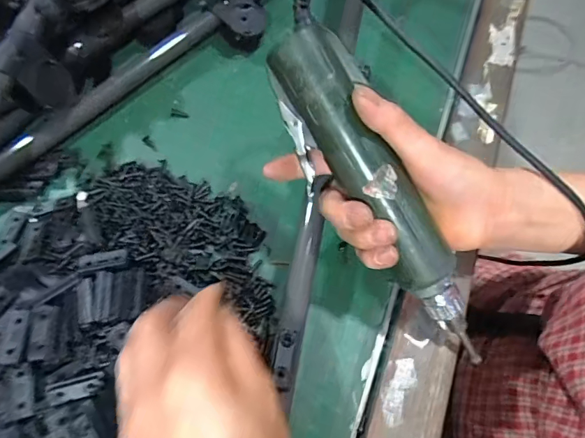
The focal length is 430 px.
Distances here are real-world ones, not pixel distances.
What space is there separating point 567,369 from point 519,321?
0.151 m

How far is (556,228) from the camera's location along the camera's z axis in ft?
0.991

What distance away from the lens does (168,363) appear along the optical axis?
0.191 meters

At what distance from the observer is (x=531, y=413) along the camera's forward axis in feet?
1.137

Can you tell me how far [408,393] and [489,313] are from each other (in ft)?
0.673

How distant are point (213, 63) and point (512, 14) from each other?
1.077ft

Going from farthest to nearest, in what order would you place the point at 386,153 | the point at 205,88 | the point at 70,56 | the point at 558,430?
the point at 205,88 > the point at 70,56 > the point at 558,430 > the point at 386,153

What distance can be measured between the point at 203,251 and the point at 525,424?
29.1 centimetres

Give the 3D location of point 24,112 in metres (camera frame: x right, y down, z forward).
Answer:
(-0.216, -0.086, 0.347)

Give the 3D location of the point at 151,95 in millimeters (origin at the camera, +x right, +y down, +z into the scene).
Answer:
(-135, -118, 413)

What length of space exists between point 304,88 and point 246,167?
15.0 centimetres

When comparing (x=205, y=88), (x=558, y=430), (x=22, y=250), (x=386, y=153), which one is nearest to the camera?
(x=386, y=153)

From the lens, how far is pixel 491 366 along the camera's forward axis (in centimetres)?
39.8

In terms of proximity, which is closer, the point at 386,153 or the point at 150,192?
the point at 386,153

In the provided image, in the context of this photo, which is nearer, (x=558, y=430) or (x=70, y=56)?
(x=558, y=430)

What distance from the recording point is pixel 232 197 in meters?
0.365

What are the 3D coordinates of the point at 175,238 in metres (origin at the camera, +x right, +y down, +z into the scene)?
(-0.093, 0.015, 0.342)

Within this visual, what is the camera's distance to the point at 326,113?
25.5 cm

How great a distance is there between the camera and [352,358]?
0.311 m

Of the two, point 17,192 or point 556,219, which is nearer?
point 556,219

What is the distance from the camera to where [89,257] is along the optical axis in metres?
0.319

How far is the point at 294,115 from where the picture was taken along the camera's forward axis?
0.871 feet

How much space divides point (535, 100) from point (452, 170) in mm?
1585
